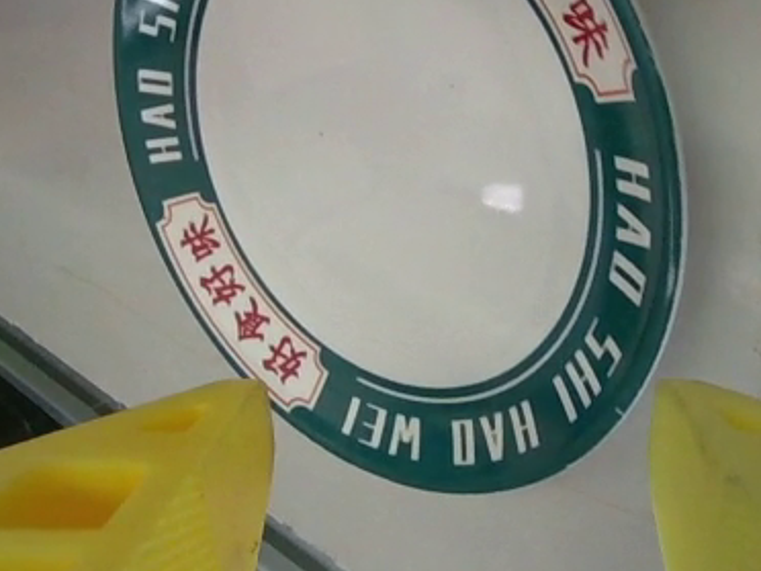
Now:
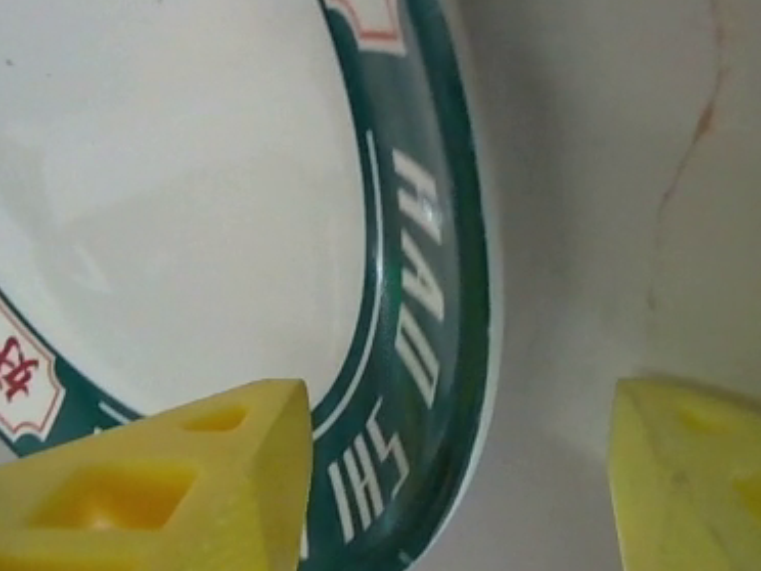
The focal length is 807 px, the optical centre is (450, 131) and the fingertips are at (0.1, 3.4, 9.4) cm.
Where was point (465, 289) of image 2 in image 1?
[667, 225]
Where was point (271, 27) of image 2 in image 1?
[531, 98]
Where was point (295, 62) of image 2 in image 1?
[546, 117]
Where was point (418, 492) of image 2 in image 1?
[627, 368]
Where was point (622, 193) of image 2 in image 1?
[745, 175]
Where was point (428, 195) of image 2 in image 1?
[642, 176]
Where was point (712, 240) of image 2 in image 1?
out of view
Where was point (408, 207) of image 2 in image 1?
[624, 188]
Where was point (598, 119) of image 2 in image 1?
[729, 135]
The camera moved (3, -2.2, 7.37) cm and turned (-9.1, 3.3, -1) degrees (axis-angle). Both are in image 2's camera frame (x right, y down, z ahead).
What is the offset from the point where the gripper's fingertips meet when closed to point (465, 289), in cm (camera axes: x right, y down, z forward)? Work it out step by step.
Match in image 1: (667, 225)
Lens distortion: small
With the camera's turn undone = (667, 225) rotated by (9.1, -3.3, 1) degrees = (616, 99)
Disparity in y = 99 - 289 = -190 px
Pixels from centre = 99 - 131 = -32 px
Depth = (focal length * move down - pixels from centre * move ahead) / disparity = (807 * (-2.2) - (-32) * 7.37) / (-190) = (-1775.4 - (-235.84)) / (-190) = -1539.56 / (-190) = 8.1 cm
Right of the camera = (x - centre x) * depth / focal length = (465 - 450) * 8.1 / 807 = 0.2 cm
Down from the camera = (y - centre y) * depth / focal length = (289 - 131) * 8.1 / 807 = 1.6 cm
From the fingertips = (right, down, depth) - fingertips = (0.2, 1.6, 8.1) - (0.1, 3.4, 9.4) = (0.1, -1.8, -1.3) cm
Between the fingers? no
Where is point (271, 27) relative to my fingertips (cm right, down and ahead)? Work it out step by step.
Match in image 1: (531, 98)
Lens distortion: small
With the camera's turn undone = (531, 98) rotated by (9.1, -3.3, 1) degrees = (487, -31)
Disparity in x = 487 - 271 = 216 px
Pixels from centre = 487 - 450 = 37 px
Depth = (focal length * move right - pixels from centre * move ahead) / disparity = (807 * 3 - 37 * 7.37) / 216 = (2421 - 272.69) / 216 = 2148.31 / 216 = 9.9 cm
Right of the camera = (x - centre x) * depth / focal length = (271 - 450) * 9.9 / 807 = -2.2 cm
Down from the camera = (y - centre y) * depth / focal length = (27 - 131) * 9.9 / 807 = -1.3 cm
From the fingertips = (right, down, depth) - fingertips = (-2.2, -1.3, 9.9) - (0.1, 3.4, 9.4) = (-2.3, -4.7, 0.5) cm
Between the fingers? no
